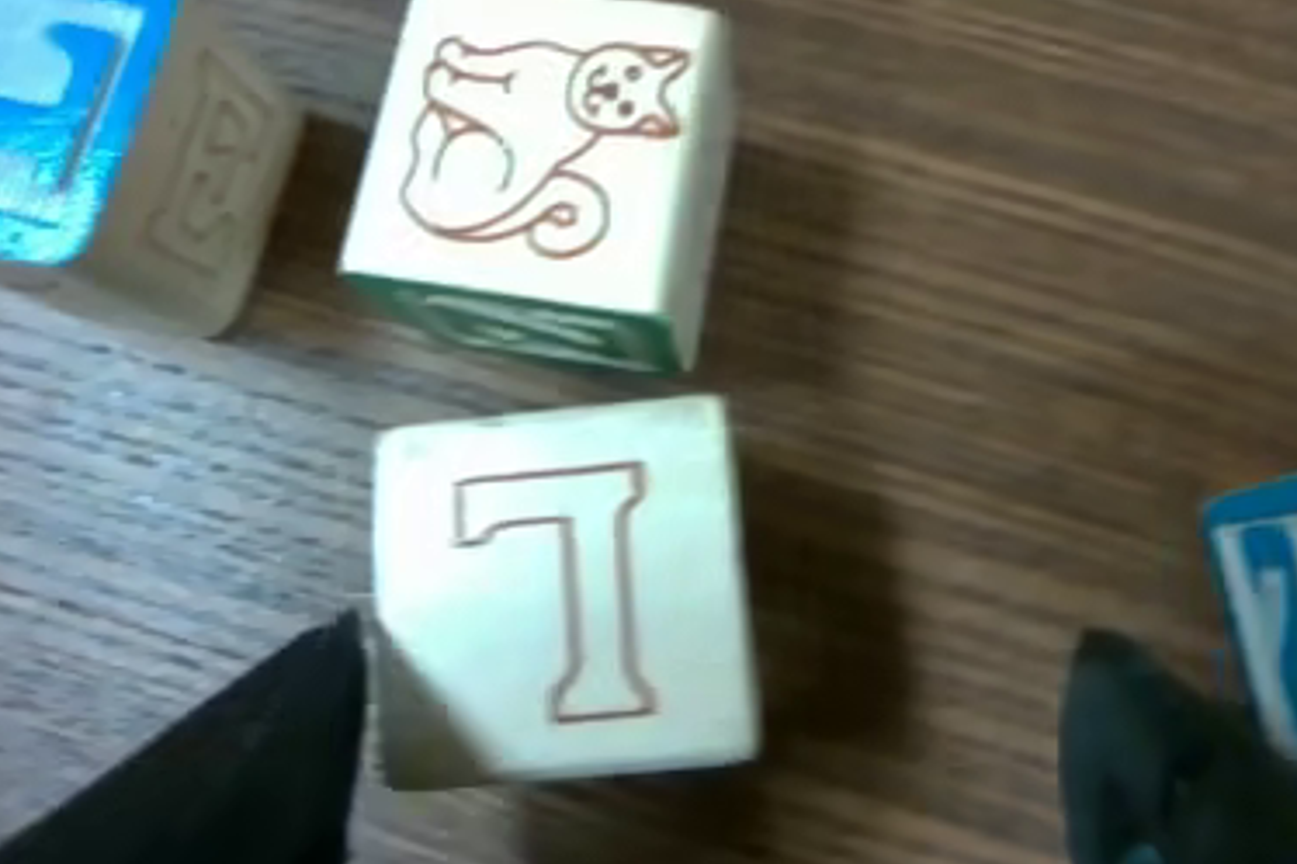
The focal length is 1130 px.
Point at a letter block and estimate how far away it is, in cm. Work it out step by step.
Location: (567, 661)
Endpoints: (378, 613), (741, 577)
Apparent size = √((741 − 378)² + (613 − 577)²) = 365 px
Actual size ≈ 2.9 cm
Depth = focal length × actual size ÷ apparent size = 1130 × 2.9 ÷ 365 = 9.0 cm
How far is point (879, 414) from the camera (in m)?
0.124
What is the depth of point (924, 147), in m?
0.132
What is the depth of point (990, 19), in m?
0.136
